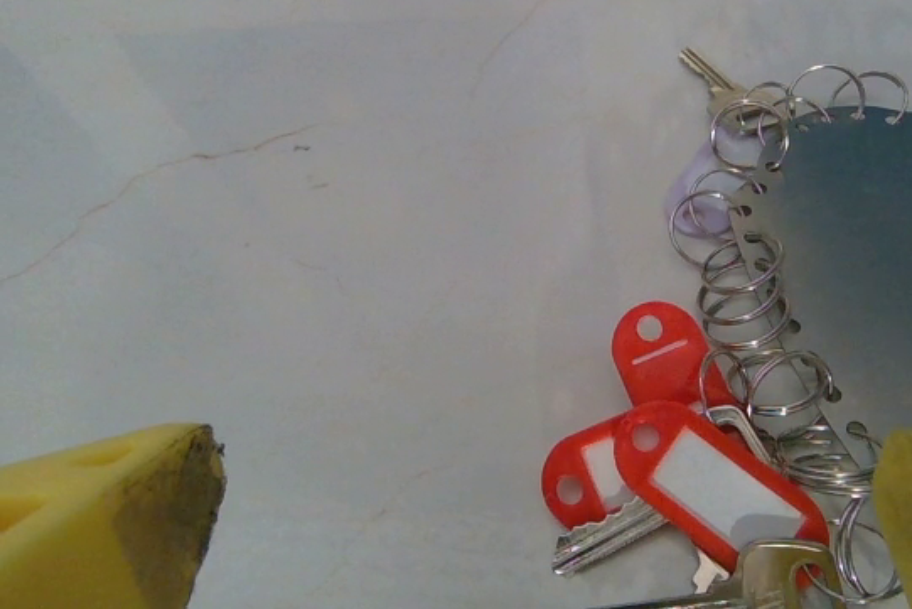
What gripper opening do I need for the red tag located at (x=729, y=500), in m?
0.021 meters.
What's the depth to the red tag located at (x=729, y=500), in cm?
13.7 centimeters.
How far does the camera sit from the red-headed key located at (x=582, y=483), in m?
0.147 meters.
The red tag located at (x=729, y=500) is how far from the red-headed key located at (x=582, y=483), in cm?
3.2 centimeters.
